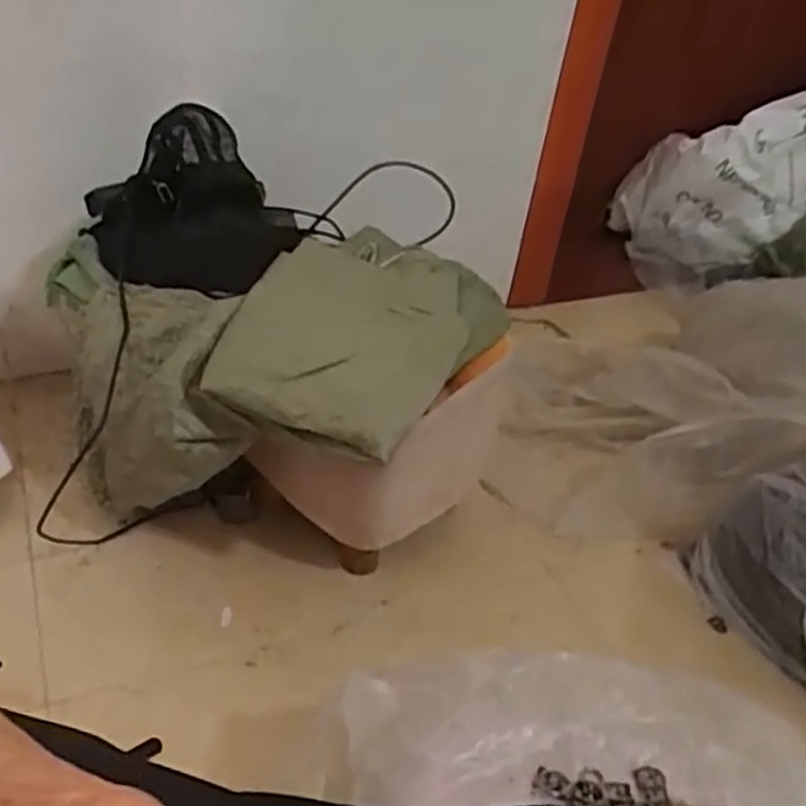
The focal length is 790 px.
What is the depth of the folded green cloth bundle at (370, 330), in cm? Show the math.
Edge pixels: (194, 395), (507, 312)
Real size ≈ 35.5 cm
Size in pixels = √((507 - 194)² + (395 - 312)²) = 324 px
Depth = focal length · real size / size in pixels = 790 · 35.5 / 324 = 86.6 cm
